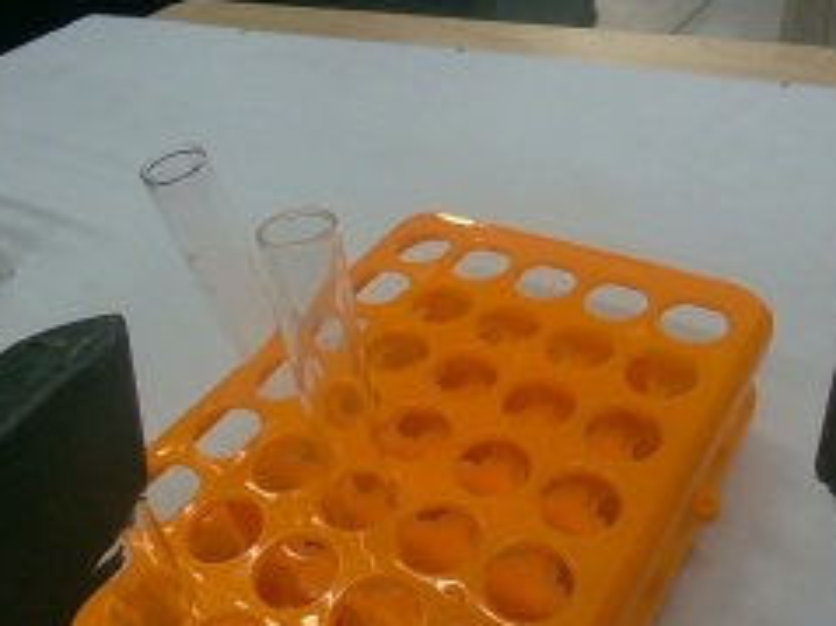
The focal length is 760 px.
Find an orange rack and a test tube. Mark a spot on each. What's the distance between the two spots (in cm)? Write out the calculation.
Orange rack: at (393, 624), depth ≈ 15.5 cm
Test tube: at (183, 183), depth ≈ 16.7 cm
Difference in the image plane ≈ 10.4 cm
Depth difference = 16.7 − 15.5 = 1.2 cm
Total distance = √(difference in the image plane² + depth difference²) = √(10.4² + 1.2²) = 10.5 cm
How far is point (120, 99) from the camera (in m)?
0.523
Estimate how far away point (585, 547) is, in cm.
15.8
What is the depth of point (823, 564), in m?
0.201
